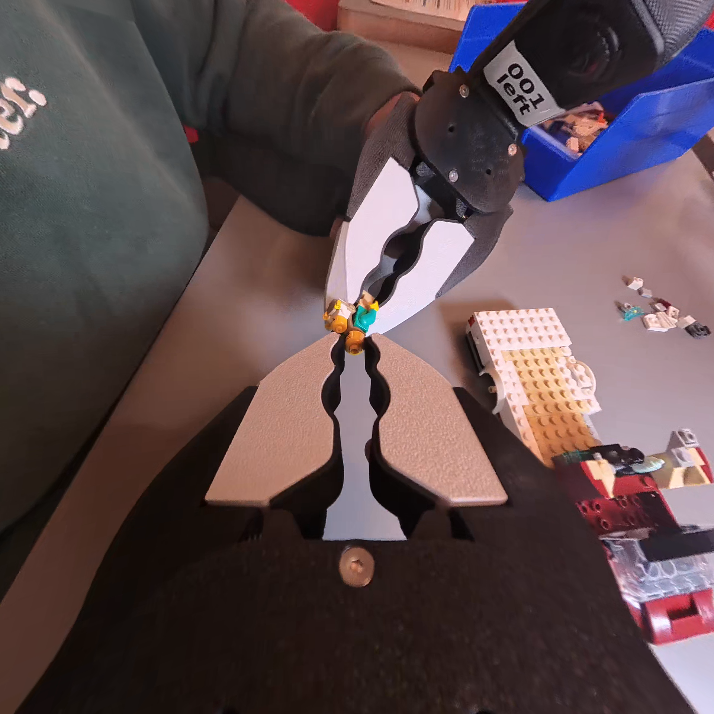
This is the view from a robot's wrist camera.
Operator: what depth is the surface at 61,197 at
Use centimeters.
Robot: 15.3 centimeters
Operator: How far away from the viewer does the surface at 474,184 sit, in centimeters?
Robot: 16.3 centimeters
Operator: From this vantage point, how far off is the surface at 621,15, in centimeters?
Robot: 9.3 centimeters
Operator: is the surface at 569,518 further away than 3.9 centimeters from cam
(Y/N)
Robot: Y
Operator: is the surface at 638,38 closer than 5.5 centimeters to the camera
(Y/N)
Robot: N
